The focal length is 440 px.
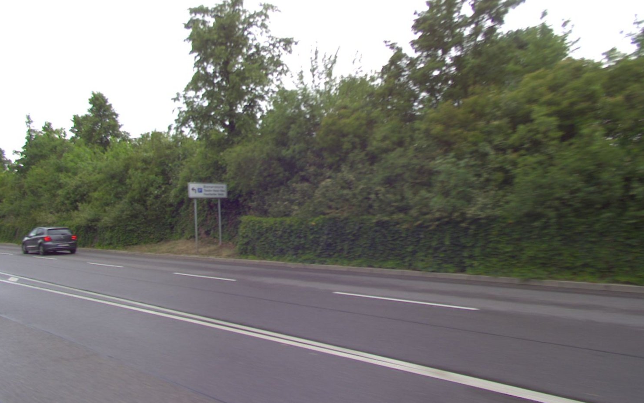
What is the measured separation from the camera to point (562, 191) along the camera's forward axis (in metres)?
9.91

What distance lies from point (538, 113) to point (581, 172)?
159 centimetres

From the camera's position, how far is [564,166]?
10659 millimetres

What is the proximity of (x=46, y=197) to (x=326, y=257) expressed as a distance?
2703 cm

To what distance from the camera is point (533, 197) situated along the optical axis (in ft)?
33.9

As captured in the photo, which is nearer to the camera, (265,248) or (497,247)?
(497,247)

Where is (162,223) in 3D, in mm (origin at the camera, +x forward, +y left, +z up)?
(22800, 8588, -1165)

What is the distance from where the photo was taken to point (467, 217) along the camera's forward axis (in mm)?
11637

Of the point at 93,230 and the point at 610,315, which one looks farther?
the point at 93,230

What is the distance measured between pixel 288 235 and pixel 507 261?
280 inches

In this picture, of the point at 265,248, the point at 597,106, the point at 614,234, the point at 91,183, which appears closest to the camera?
the point at 614,234

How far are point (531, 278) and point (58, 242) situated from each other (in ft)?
63.9

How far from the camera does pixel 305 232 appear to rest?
48.2 ft

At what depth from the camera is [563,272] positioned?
999cm

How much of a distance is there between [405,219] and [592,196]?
4416 millimetres

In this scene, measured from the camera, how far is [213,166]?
21.2 metres

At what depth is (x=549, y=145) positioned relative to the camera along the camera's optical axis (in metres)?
11.5

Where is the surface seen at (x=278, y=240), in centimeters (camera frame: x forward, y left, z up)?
(1538, 154, -134)

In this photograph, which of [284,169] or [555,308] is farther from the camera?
[284,169]

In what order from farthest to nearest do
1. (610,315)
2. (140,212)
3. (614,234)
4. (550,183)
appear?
1. (140,212)
2. (550,183)
3. (614,234)
4. (610,315)

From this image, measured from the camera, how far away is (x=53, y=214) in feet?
95.6

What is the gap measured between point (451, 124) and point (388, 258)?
4428 mm

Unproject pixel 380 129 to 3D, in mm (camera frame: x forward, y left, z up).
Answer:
(15277, -1982, 2385)
